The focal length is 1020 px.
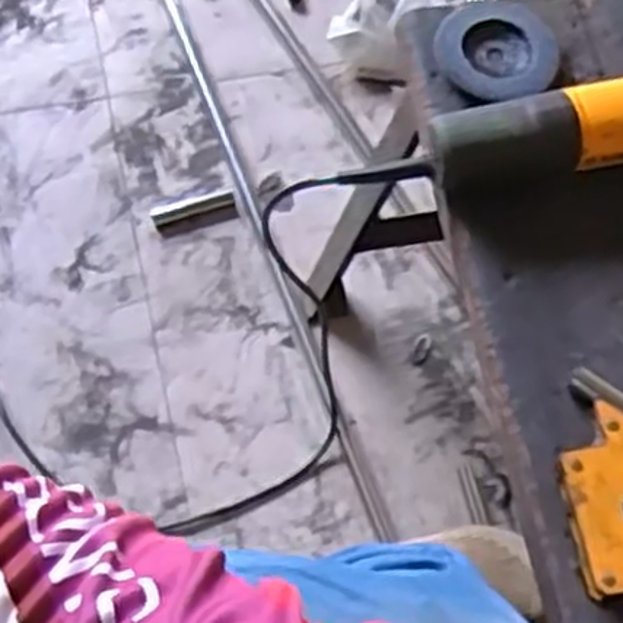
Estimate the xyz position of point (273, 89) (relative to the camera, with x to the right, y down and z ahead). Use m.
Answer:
(-0.046, -0.271, 1.243)

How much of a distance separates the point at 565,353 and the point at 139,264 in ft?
1.85

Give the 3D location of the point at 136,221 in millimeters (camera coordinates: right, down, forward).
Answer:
(-198, -102, 1150)

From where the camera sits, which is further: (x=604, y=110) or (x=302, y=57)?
(x=302, y=57)

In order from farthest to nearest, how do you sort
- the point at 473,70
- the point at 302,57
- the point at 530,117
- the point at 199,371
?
the point at 302,57, the point at 199,371, the point at 473,70, the point at 530,117

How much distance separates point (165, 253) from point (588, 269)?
1.782 ft

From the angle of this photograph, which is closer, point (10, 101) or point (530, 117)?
point (530, 117)

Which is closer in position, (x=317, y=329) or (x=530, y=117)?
(x=530, y=117)

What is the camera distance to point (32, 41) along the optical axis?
1227 mm

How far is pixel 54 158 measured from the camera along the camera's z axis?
1.18m

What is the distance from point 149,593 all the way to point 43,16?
111.7 cm

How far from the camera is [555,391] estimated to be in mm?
693

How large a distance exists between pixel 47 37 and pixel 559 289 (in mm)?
774

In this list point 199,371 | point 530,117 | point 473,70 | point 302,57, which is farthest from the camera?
point 302,57

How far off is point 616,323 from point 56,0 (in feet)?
2.77

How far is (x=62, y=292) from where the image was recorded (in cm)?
110.5

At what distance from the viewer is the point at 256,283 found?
1.13m

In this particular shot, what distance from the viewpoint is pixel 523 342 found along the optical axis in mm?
715

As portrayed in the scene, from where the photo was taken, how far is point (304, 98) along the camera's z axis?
1.24 meters

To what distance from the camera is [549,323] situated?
0.72 m

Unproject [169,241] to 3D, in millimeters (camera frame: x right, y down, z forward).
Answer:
(-159, -79, 1146)

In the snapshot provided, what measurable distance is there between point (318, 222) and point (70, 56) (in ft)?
1.21

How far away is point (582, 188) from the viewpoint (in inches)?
29.42
